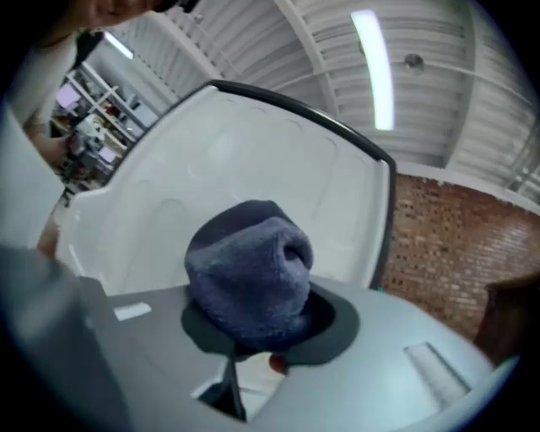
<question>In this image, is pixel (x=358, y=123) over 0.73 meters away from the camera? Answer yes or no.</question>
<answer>yes</answer>
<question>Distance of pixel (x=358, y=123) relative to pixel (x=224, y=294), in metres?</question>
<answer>2.25</answer>
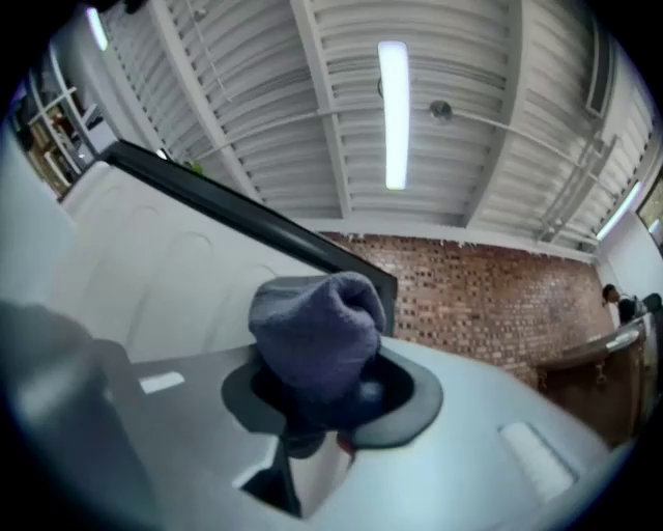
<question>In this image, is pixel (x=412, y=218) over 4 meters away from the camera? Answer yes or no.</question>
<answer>no</answer>
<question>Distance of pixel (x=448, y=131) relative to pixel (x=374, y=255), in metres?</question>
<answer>1.60</answer>
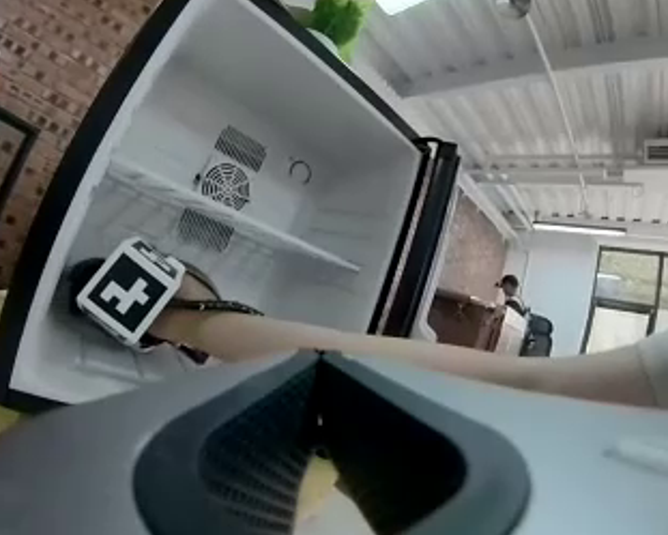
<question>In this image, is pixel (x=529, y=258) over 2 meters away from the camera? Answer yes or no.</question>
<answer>yes</answer>
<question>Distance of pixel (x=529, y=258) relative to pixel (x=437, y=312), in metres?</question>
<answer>3.74</answer>
